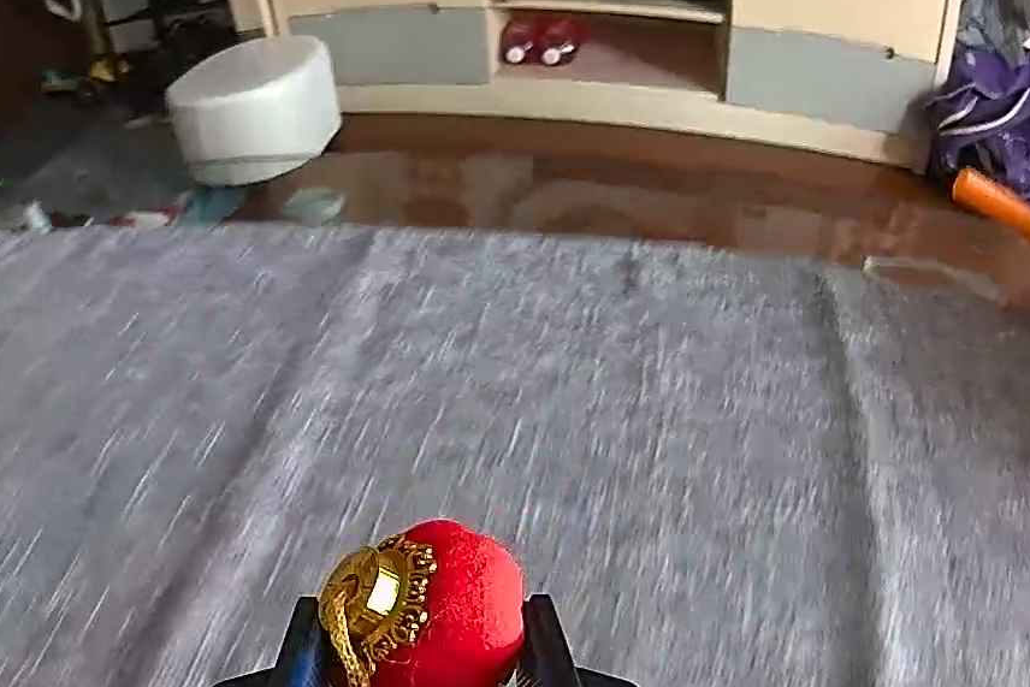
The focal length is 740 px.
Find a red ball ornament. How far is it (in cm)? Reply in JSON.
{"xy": [420, 617], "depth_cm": 10.4}
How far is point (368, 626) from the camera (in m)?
0.107
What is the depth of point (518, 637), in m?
0.107
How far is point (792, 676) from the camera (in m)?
0.261
